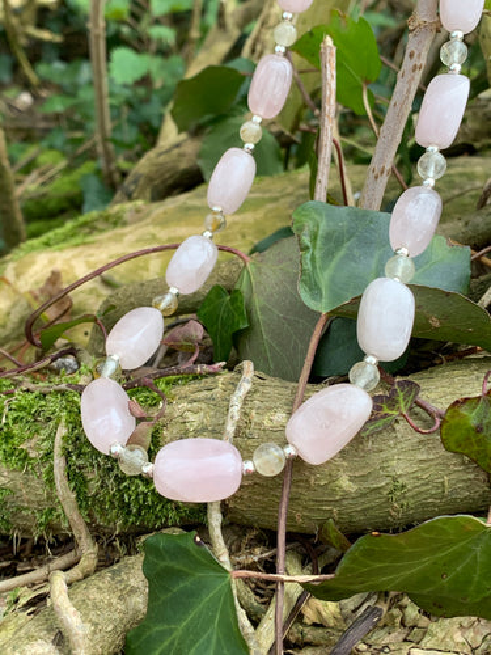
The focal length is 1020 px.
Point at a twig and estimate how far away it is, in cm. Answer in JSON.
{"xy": [326, 117], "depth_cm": 25.2}
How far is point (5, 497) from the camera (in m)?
0.233
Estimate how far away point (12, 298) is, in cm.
32.8
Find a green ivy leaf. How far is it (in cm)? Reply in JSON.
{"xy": [275, 312], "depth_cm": 25.0}
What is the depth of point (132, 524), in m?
0.235
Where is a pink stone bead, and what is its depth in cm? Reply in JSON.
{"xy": [198, 470], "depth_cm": 21.4}
